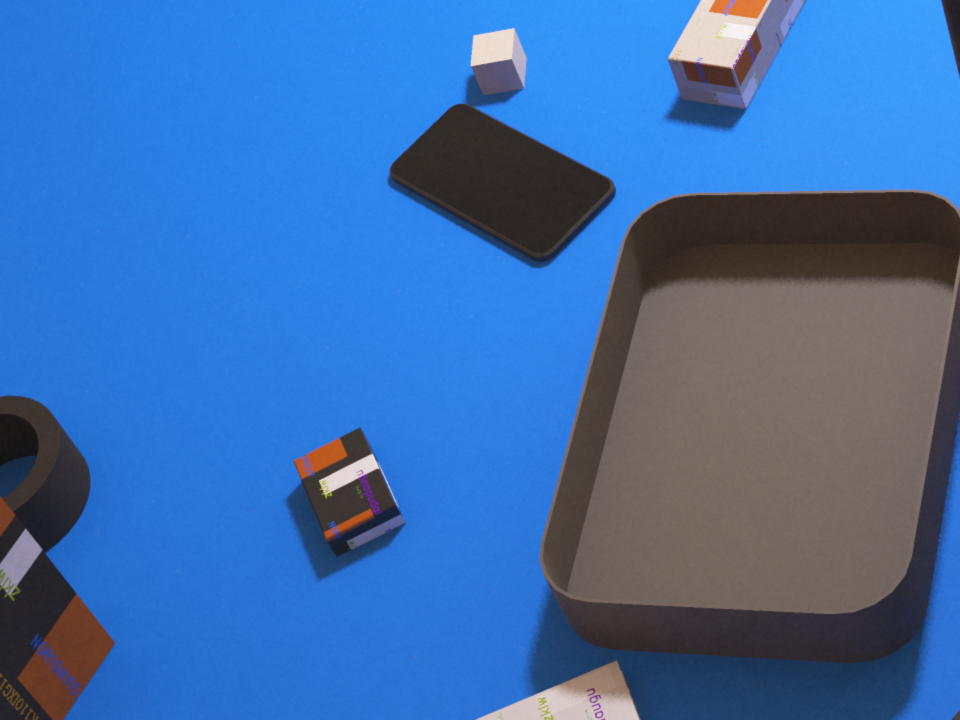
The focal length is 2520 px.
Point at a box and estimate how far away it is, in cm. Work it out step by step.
Location: (348, 492)
Edge pixels: (313, 507), (384, 476)
Size in the image = √((384 − 313)² + (507 − 476)²) = 77 px
Physical size ≈ 4.8 cm
Distance = focal length × physical size ÷ size in the image = 2520 × 4.8 ÷ 77 = 157.1 cm
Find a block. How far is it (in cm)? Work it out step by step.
Location: (498, 61)
Edge pixels: (493, 32), (504, 91)
Size in the image = √((504 − 493)² + (91 − 32)²) = 60 px
Physical size ≈ 4.2 cm
Distance = focal length × physical size ÷ size in the image = 2520 × 4.2 ÷ 60 = 176.4 cm
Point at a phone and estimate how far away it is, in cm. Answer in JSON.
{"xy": [503, 182], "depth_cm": 170.9}
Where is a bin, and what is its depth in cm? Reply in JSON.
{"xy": [765, 428], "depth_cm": 152.0}
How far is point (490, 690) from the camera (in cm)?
146.8
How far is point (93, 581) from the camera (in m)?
1.61
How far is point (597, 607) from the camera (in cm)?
142.4
